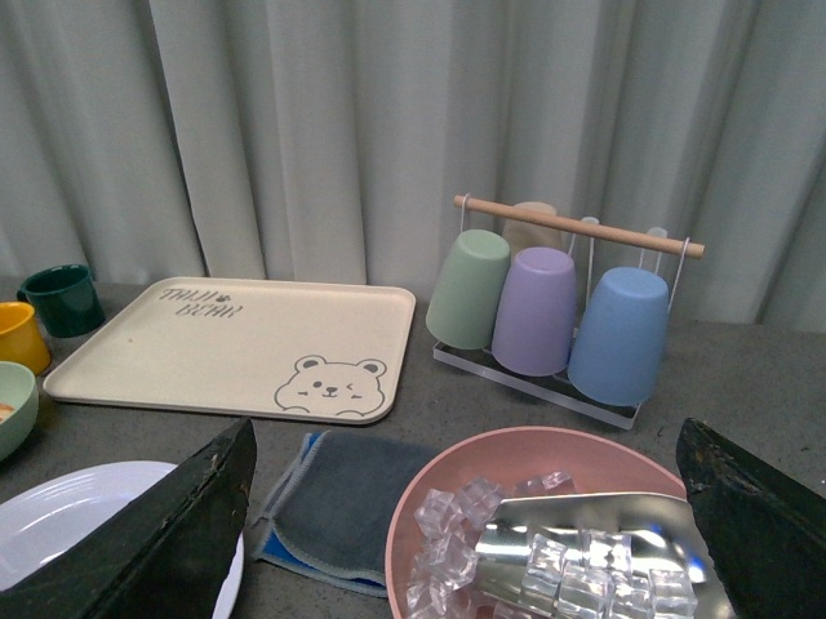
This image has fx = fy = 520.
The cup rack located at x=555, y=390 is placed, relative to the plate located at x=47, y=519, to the right in this shot.
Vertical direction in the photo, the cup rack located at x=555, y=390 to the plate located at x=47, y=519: down.
